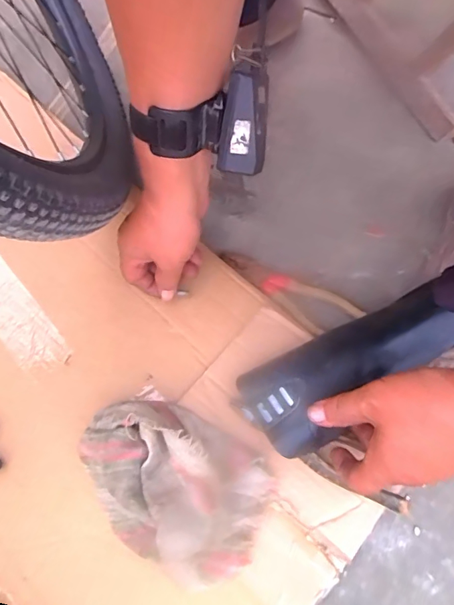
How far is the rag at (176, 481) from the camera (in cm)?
39.2
